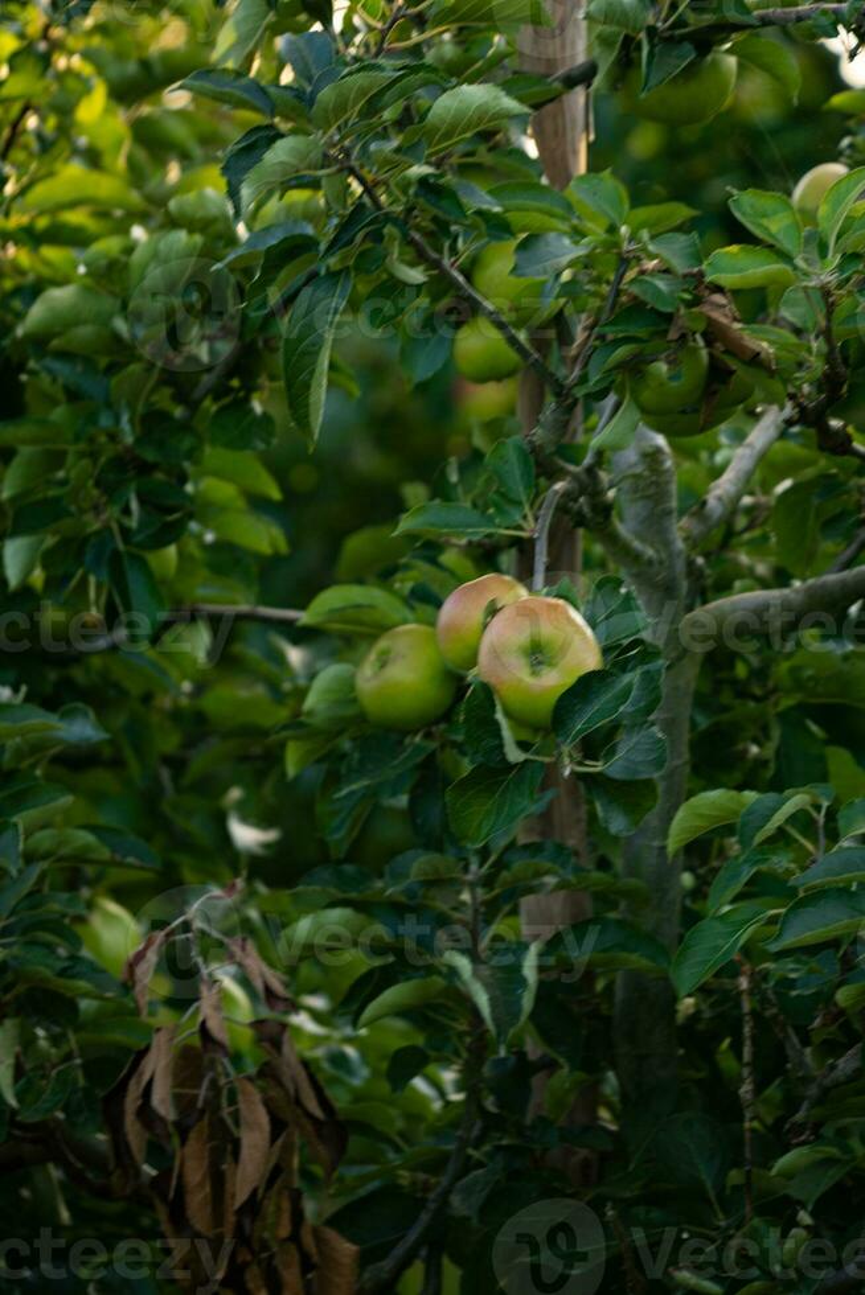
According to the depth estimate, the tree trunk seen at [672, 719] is 1.7 meters from the camera.
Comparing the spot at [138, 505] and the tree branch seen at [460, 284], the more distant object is the spot at [138, 505].
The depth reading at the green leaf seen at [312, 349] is 1.5 meters.
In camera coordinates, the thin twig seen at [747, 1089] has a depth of 1.6 meters.
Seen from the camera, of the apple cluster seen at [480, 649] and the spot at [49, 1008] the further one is the spot at [49, 1008].
